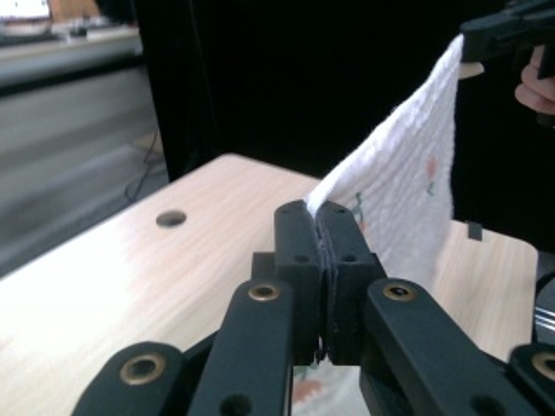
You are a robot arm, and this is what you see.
quick q: the spot at (458, 382) under 0.025 m from the cam? (Y/N)
N
Is the spot at (7, 377) nearer to the point the photo was taken from than the spot at (259, 156)? (Y/N)
Y
What's the camera depth reading for the spot at (18, 70)?
1.24 m
Could you work out the distance between the spot at (458, 382) and the spot at (28, 146)?
1.70 m
which one closer to camera, the spot at (110, 304) or the spot at (28, 146)?
The spot at (110, 304)
Give me the direct distance from the spot at (259, 156) to the spot at (7, 377).
1.13 m
